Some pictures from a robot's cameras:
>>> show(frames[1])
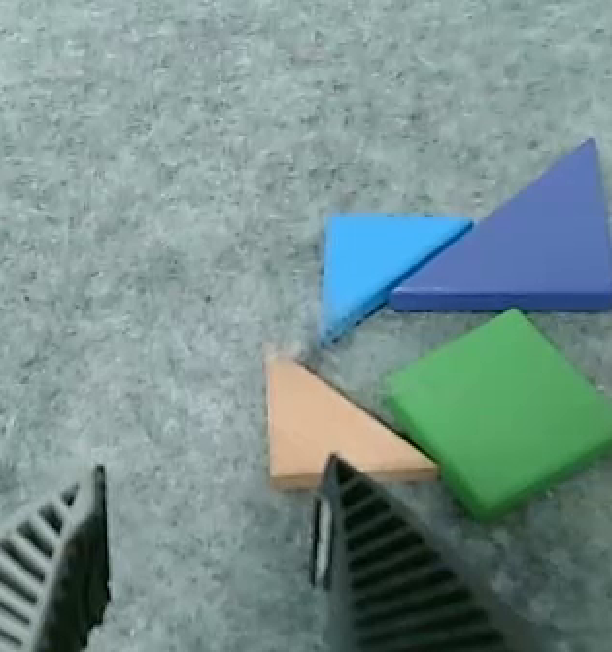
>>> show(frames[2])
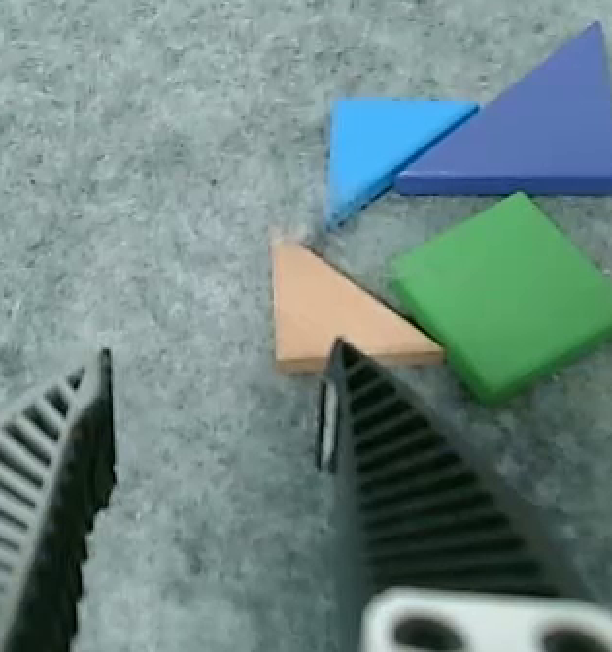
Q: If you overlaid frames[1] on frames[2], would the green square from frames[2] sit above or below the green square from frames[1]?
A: Above.
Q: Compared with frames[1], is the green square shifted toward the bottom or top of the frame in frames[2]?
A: Top.
